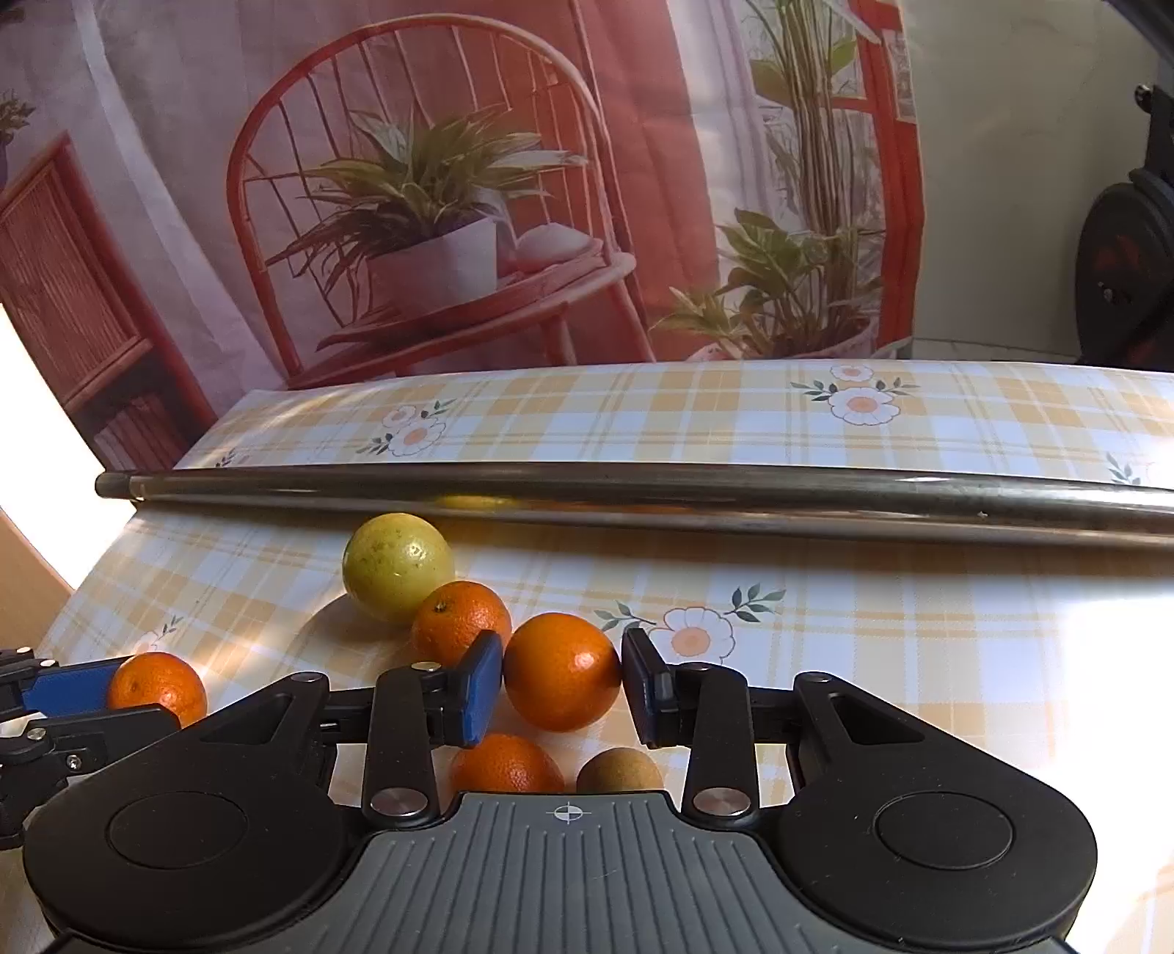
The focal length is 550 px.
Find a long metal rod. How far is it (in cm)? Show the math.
Pixel: (731, 498)
Opposite edges: (634, 526), (637, 463)
Size in pixels = sqrt((637 - 634)**2 + (526 - 463)**2) = 63 px
True size ~ 2.5 cm
Depth = focal length * true size / size in pixels = 550 * 2.5 / 63 = 21.8 cm
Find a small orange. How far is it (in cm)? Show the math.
Pixel: (560, 667)
Opposite edges: (562, 613), (562, 731)
Size in pixels = 731 - 613 = 118 px
True size ~ 3.2 cm
Depth = focal length * true size / size in pixels = 550 * 3.2 / 118 = 14.9 cm
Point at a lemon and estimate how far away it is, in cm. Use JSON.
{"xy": [397, 558], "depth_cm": 20.9}
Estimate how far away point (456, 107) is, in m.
0.43
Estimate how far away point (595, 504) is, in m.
0.22
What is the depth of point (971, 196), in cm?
75.4
